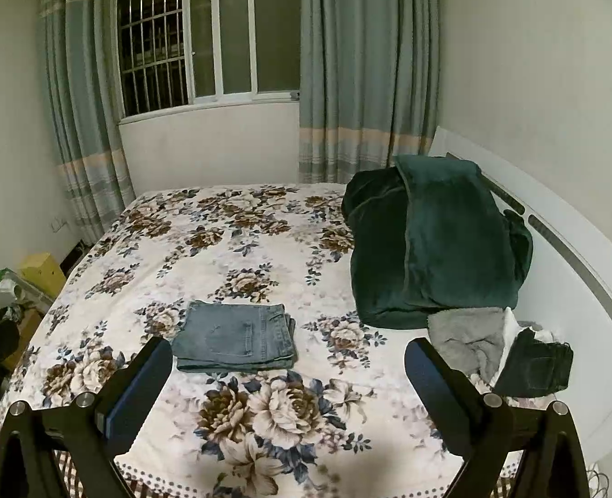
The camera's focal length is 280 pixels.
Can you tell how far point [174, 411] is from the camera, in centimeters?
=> Estimated at 58.8 cm.
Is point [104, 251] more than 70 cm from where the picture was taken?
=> yes
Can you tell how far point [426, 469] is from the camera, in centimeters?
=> Looks like 48.2 cm.
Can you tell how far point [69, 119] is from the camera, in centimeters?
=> Estimated at 135.6 cm.
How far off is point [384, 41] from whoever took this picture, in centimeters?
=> 134.0 cm.
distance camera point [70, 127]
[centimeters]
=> The camera is 138.4 cm from point [70, 127].
